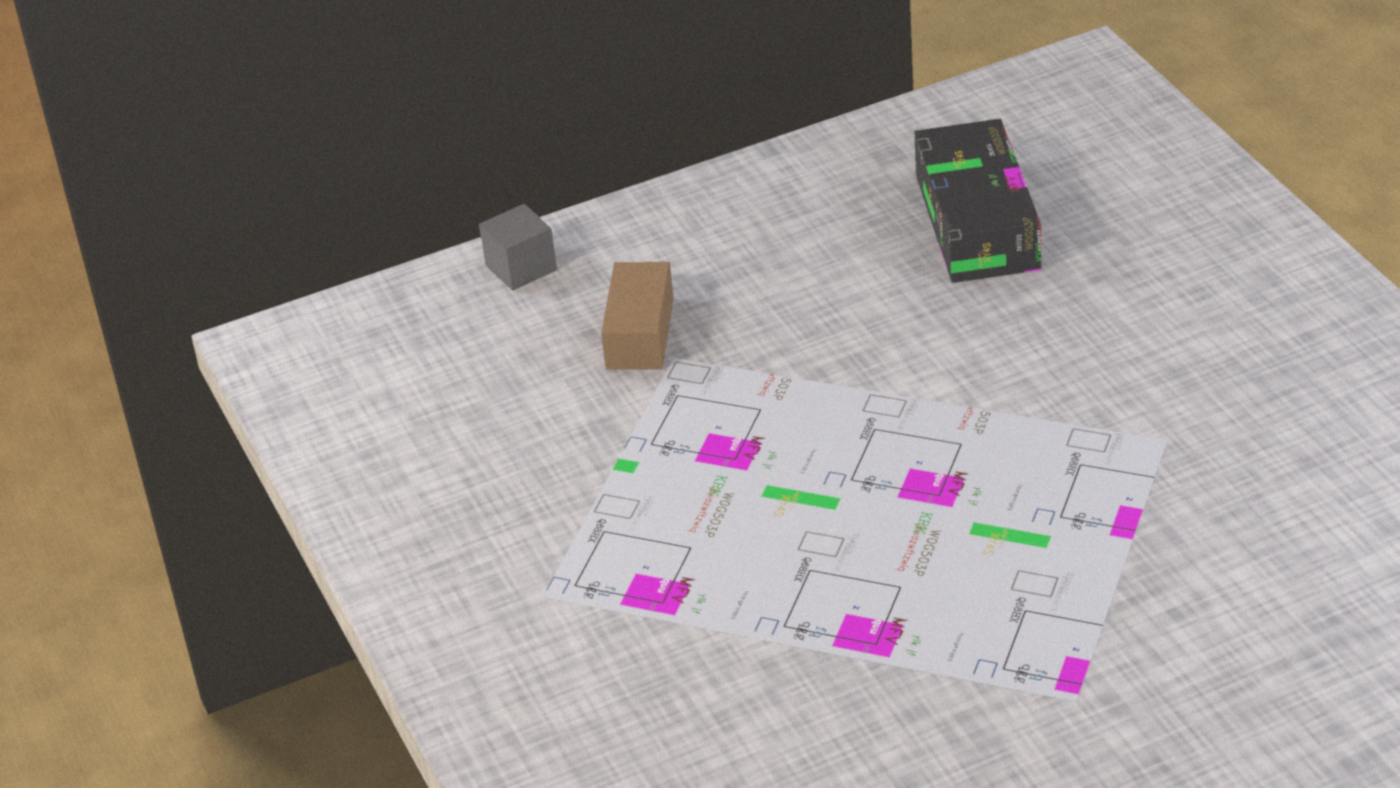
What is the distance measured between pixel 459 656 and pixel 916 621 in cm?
24.4

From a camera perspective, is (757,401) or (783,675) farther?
(757,401)

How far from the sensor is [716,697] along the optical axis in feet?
5.04

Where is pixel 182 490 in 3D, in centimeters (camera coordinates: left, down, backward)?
(39.9, 7.4, -227.4)

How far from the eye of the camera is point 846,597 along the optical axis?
1.58m

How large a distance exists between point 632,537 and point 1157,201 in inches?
16.80

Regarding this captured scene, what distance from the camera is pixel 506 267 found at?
1805 mm

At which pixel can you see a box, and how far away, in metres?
(637, 315), 1.739 metres

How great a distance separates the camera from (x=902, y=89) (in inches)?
92.84

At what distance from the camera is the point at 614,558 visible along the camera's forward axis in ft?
5.32

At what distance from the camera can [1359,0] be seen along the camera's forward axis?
308.7 centimetres

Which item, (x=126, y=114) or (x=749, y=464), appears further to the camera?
(x=126, y=114)

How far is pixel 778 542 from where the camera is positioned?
5.323 feet

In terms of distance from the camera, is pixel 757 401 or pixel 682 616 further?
pixel 757 401

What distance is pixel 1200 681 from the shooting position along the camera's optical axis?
1.52 m

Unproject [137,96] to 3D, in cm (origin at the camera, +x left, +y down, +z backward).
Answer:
(39.2, -20.8, -205.7)

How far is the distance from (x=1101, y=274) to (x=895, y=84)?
60.3cm
